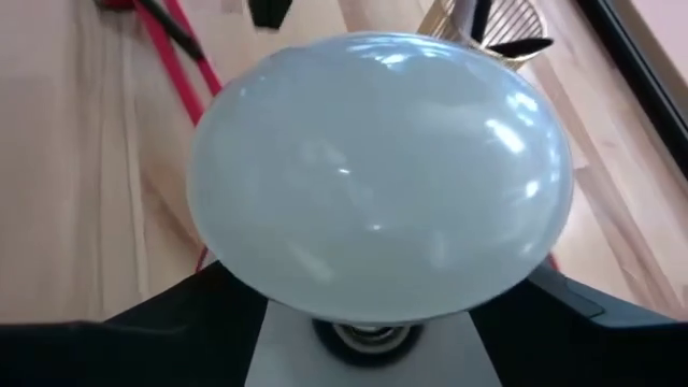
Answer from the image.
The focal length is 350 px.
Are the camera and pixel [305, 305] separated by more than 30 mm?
yes
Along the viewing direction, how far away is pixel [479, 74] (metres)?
0.078 m
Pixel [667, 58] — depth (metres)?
0.451 m
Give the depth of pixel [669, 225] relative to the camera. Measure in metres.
0.343 m
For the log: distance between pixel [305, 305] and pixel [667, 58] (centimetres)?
61.0 cm
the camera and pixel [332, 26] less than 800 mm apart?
yes
